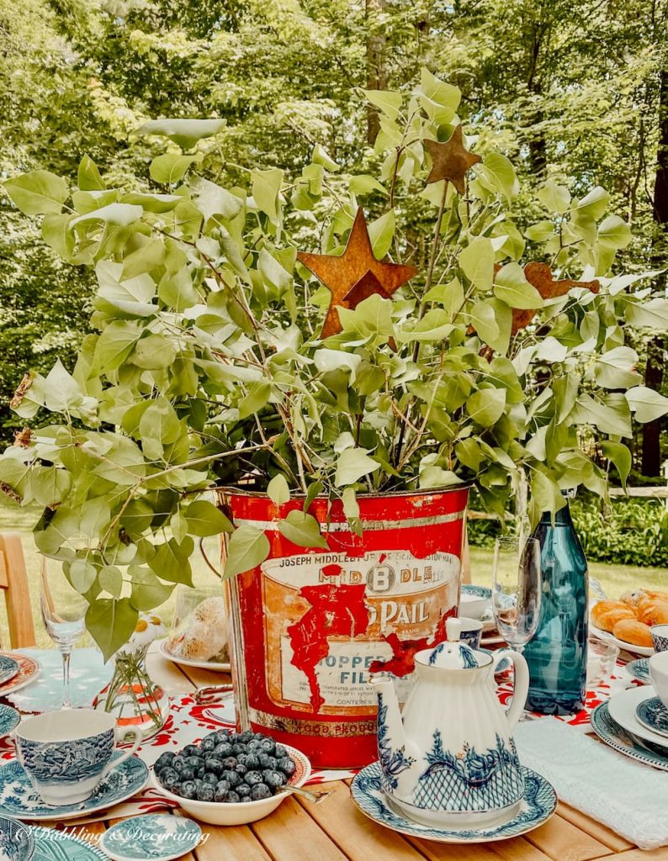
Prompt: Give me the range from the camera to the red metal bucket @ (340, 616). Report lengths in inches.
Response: About 51.2 in.

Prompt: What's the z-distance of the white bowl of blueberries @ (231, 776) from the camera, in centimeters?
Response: About 124.6 cm.

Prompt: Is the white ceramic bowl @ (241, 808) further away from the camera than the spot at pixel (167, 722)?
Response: No.

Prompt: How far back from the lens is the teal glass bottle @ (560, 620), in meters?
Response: About 1.553 m.

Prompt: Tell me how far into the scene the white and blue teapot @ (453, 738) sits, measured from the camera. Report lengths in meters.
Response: About 1.209 m.

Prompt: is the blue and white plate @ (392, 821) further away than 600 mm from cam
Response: Yes.

